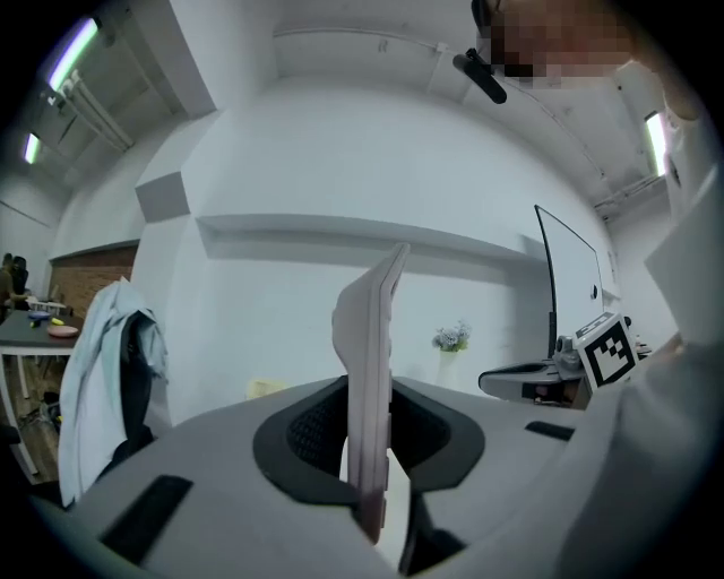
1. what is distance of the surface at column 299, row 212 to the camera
About 62.8 centimetres
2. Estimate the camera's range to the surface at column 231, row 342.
About 65.2 centimetres
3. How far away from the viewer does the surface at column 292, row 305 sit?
About 71.9 centimetres
